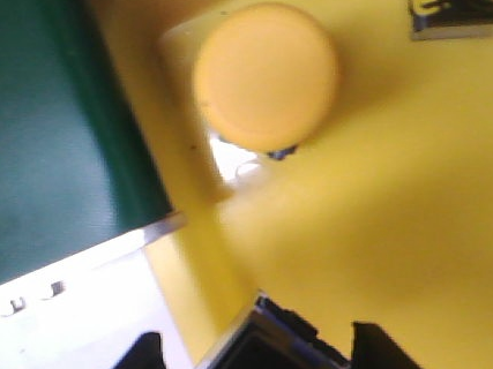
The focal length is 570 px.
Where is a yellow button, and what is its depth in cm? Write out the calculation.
Position in the image: (266, 70)
Edges: (215, 129), (319, 24)
Apparent span = √((319 - 215)² + (129 - 24)²) = 148 px
True span ≈ 3.8 cm
Distance from the camera = focal length × true span / apparent span = 570 × 3.8 / 148 = 14.6 cm
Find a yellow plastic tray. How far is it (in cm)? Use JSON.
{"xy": [450, 213], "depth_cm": 22.4}
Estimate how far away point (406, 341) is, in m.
0.23
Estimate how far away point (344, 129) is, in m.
0.22
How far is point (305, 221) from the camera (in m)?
0.23
